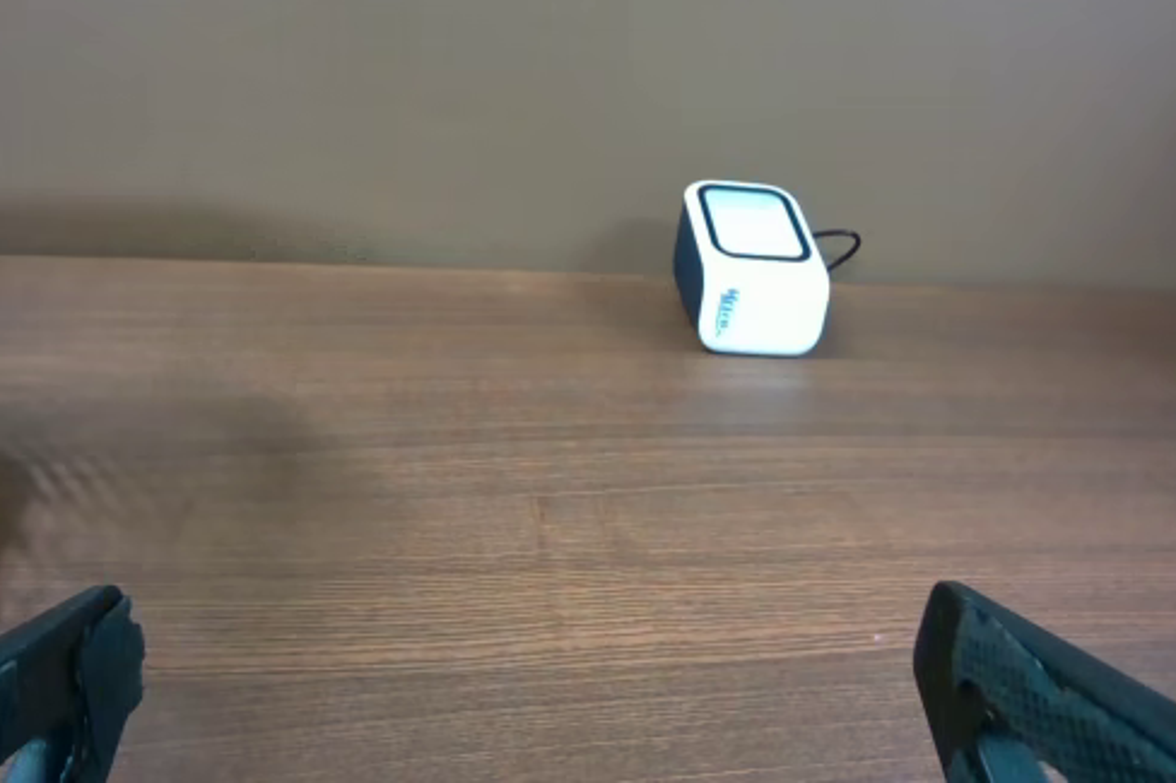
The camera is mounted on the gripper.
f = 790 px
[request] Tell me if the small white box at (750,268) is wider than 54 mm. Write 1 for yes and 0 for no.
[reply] 1
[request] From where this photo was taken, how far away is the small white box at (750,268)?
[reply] 52.4 cm.
